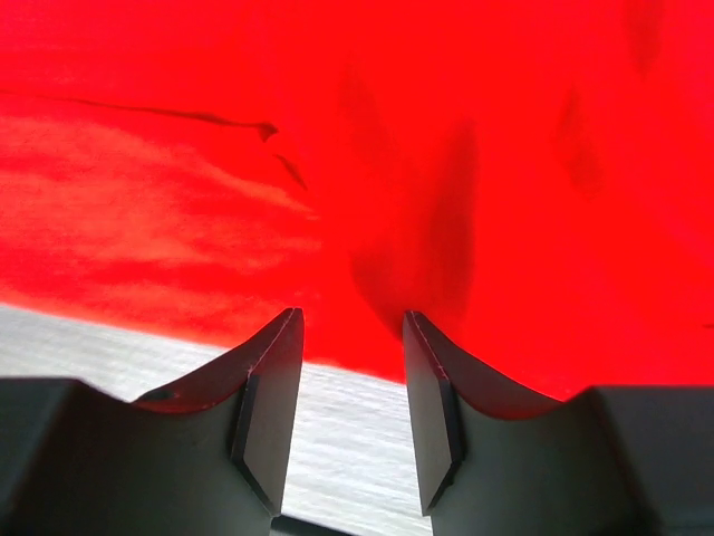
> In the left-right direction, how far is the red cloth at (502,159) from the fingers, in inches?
1.9 in right
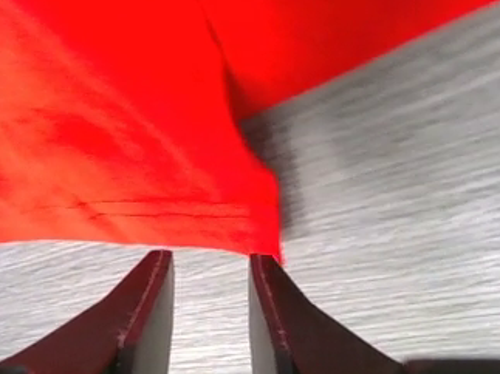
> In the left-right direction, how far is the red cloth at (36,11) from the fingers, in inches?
1.8 in left
